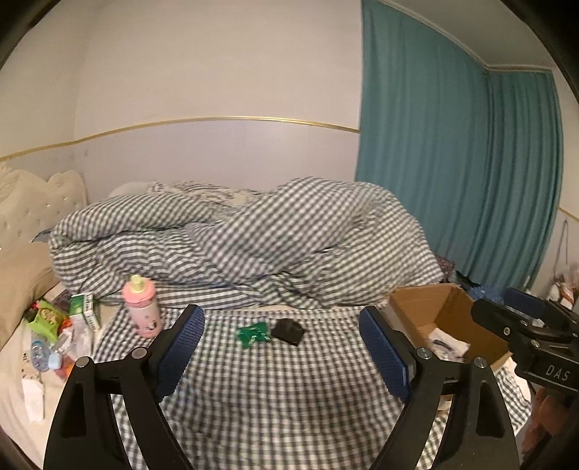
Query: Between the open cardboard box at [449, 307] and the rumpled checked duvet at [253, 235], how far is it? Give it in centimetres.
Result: 55.8
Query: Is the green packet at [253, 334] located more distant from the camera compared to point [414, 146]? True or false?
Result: False.
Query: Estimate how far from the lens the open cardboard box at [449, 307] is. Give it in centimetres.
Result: 46.3
